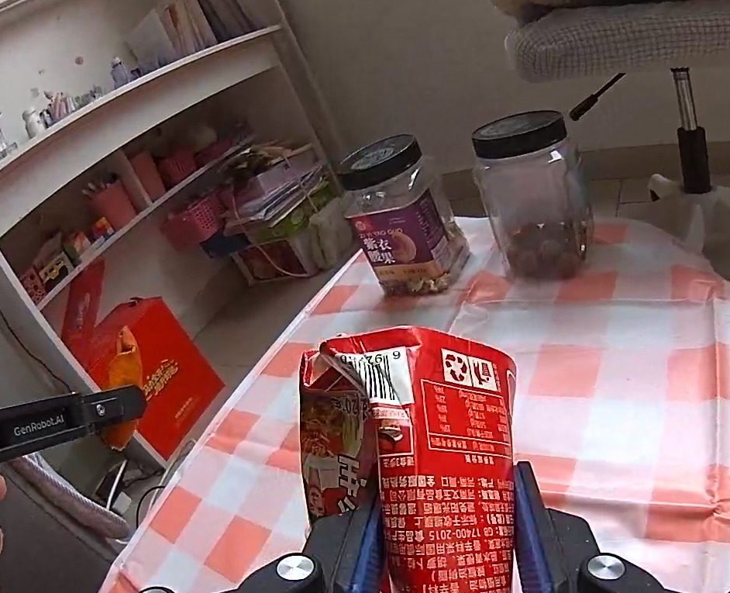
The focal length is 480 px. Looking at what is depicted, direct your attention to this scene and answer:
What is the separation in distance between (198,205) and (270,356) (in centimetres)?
95.7

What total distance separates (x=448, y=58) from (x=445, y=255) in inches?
36.95

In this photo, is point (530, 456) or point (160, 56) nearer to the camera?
point (530, 456)

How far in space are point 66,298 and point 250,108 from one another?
836 mm

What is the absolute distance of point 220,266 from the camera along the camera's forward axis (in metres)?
1.67

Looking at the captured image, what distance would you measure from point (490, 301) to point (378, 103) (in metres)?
1.11

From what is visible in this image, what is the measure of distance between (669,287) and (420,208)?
261mm

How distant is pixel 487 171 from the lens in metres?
0.44

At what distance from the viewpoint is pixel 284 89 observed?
1.41 meters

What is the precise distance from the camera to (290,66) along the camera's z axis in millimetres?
1353

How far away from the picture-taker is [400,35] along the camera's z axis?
123.3 centimetres

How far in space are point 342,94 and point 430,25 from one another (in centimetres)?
36.7

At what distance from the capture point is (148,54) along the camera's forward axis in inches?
52.33

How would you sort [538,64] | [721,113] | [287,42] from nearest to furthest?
[538,64], [721,113], [287,42]

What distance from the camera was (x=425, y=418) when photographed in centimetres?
9.5

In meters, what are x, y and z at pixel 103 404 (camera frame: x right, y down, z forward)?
(-0.132, 0.047, 0.208)

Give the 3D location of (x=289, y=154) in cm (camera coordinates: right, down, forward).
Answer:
(-23.7, -42.7, 139.1)

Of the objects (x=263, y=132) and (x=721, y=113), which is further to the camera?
(x=263, y=132)

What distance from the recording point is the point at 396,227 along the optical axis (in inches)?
19.90

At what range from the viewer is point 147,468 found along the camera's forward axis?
1.00m

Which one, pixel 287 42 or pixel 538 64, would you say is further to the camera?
pixel 287 42

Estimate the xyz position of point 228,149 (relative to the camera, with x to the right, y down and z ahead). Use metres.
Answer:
(-0.449, -0.472, 1.447)

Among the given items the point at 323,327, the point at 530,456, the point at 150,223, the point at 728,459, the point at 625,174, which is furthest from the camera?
the point at 150,223
